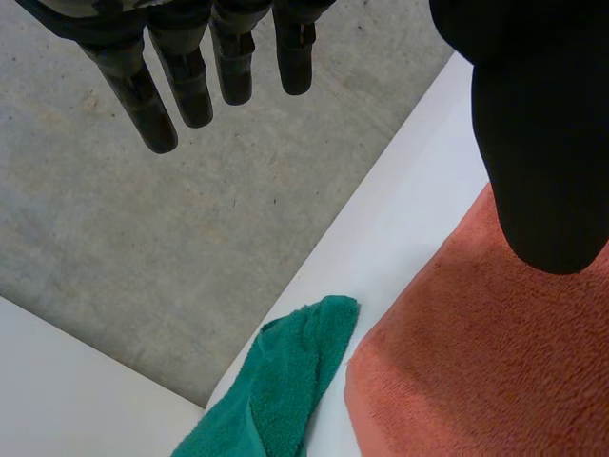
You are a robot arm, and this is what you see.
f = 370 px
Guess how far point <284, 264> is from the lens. 0.631 metres.
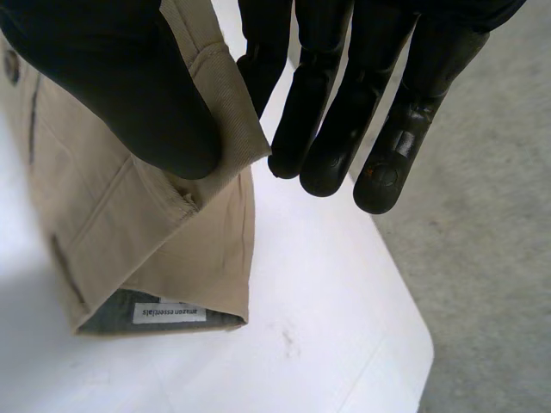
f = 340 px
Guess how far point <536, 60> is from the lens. 0.513 metres.
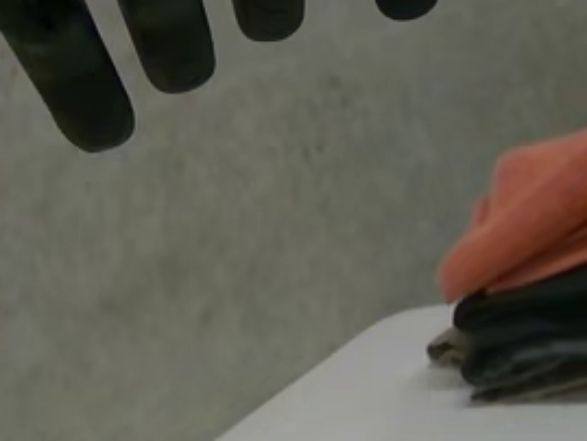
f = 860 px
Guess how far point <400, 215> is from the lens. 1.062 metres.
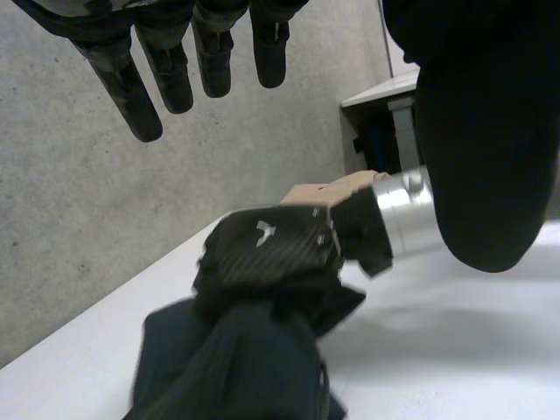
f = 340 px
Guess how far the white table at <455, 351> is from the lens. 0.319 metres.
